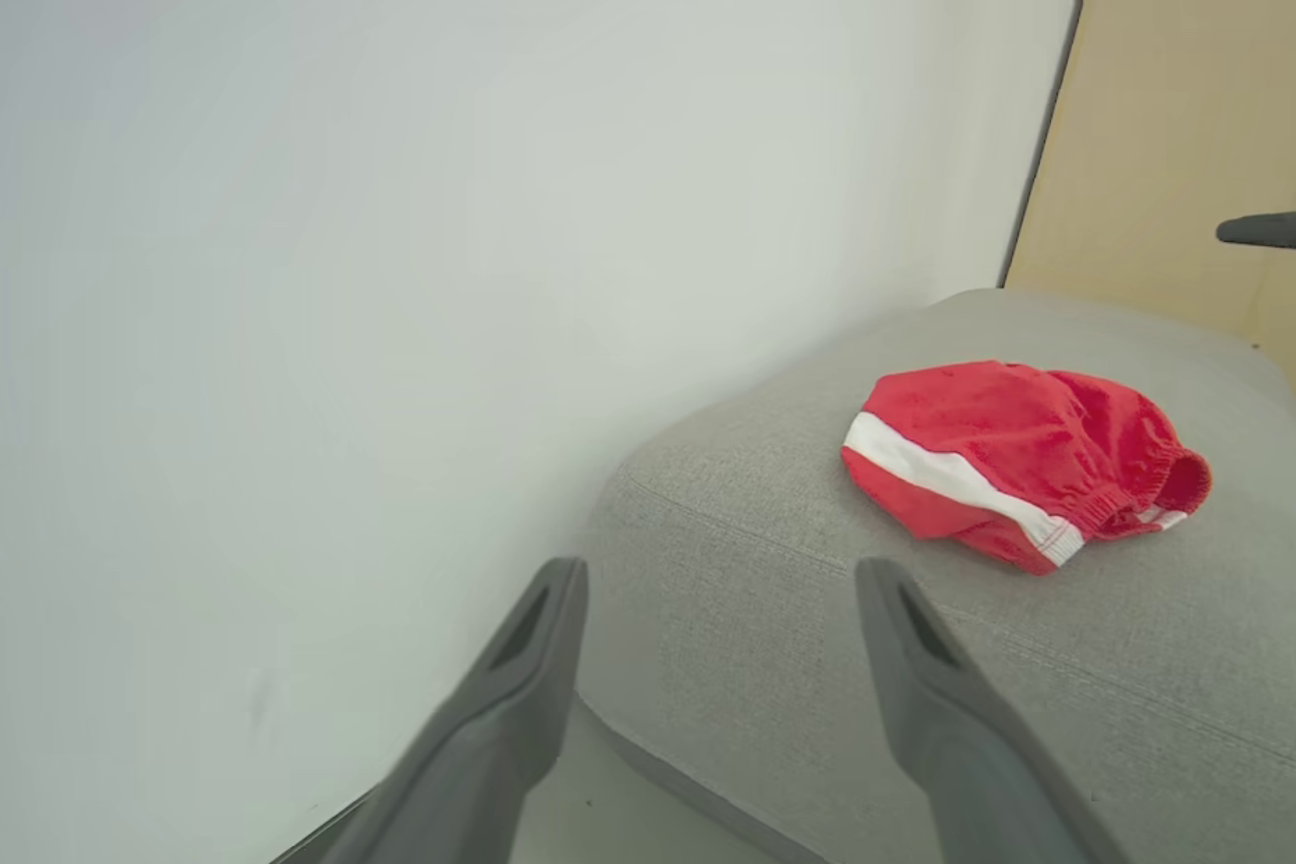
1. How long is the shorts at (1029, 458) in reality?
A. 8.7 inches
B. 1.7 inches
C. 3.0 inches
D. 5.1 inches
A
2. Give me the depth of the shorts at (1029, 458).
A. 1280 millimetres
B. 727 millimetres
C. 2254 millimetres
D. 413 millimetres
D
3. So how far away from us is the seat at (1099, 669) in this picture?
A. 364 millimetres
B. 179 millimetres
A
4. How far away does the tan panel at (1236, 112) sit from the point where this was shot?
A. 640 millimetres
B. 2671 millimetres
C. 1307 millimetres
C
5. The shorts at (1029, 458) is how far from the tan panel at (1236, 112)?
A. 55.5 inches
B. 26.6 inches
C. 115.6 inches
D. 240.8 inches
A
